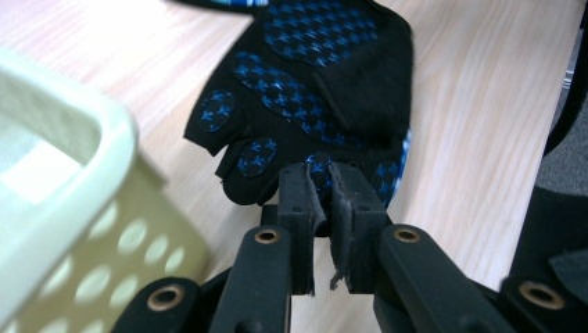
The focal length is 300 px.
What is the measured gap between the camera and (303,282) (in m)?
0.074

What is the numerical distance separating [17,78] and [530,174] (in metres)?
0.202

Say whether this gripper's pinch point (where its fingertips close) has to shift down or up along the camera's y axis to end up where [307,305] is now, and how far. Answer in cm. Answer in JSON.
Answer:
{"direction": "down", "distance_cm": 4.9}

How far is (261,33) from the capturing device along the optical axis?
4.33 inches

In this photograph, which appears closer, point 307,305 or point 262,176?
point 262,176

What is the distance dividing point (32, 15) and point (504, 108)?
36.5 centimetres

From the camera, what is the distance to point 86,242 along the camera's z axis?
7.2 centimetres

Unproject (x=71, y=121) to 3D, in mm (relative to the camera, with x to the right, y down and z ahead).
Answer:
(-66, -13, 88)

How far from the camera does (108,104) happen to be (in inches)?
2.83

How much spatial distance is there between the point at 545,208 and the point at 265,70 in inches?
9.44

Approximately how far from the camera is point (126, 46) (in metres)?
0.223

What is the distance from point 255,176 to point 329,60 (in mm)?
53

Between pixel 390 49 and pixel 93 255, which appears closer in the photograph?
pixel 93 255

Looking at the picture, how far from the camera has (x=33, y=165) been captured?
171 millimetres

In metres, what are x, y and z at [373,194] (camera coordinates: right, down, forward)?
(0.021, 0.007, 0.080)

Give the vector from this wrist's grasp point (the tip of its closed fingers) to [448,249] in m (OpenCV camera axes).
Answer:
(0.057, 0.028, 0.015)

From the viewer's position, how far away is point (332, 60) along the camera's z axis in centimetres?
11.4

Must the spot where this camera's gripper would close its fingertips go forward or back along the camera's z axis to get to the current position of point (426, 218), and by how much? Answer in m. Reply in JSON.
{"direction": "forward", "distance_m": 0.023}

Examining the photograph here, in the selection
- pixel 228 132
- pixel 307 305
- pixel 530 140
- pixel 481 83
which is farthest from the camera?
pixel 481 83

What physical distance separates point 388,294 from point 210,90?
0.079 metres

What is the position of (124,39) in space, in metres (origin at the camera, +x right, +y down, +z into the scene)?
(-0.130, -0.097, 0.228)

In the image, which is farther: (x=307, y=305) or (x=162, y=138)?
(x=162, y=138)

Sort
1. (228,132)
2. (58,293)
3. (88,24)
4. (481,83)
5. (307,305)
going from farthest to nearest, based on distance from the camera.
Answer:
(88,24) > (481,83) > (307,305) > (228,132) > (58,293)

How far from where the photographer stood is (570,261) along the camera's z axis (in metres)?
0.189

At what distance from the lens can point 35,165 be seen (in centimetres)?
17.1

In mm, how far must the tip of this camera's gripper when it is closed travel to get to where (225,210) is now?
57

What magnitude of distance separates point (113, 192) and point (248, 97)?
55 millimetres
